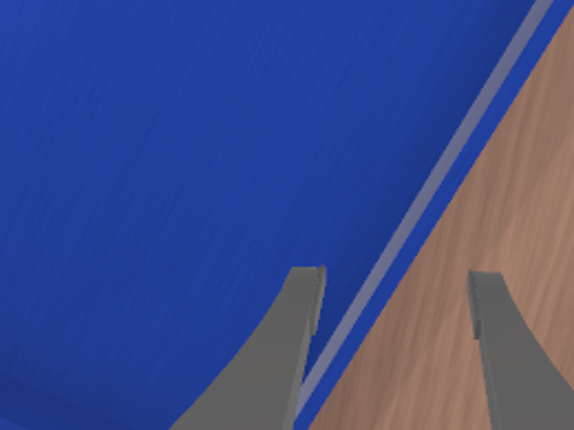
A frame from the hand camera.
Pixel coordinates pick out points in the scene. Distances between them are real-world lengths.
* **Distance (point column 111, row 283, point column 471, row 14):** 13.6 centimetres
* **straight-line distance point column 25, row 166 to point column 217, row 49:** 6.8 centimetres
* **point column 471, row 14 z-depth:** 19.0 centimetres
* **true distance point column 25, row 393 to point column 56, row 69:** 11.0 centimetres
